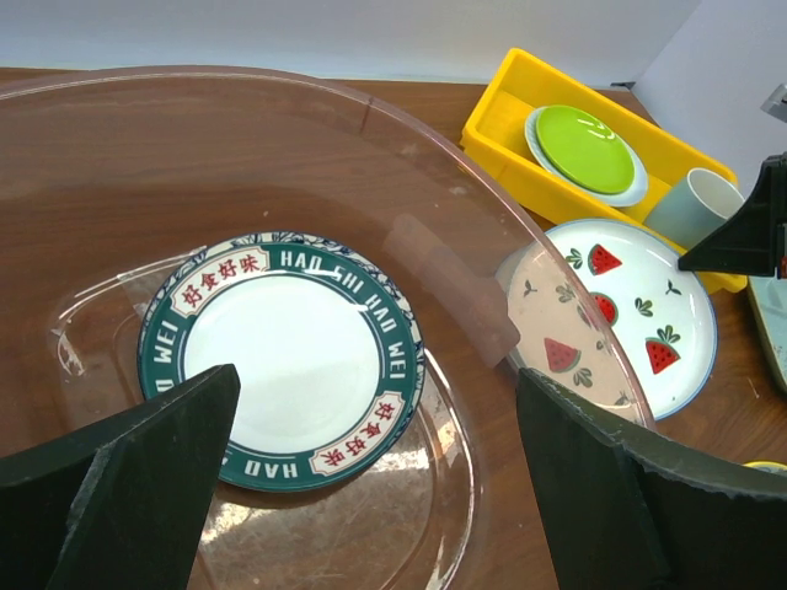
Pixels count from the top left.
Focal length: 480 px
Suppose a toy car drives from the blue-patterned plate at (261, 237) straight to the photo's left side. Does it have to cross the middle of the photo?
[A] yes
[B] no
[B]
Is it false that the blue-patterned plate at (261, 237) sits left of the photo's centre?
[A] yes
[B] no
[B]
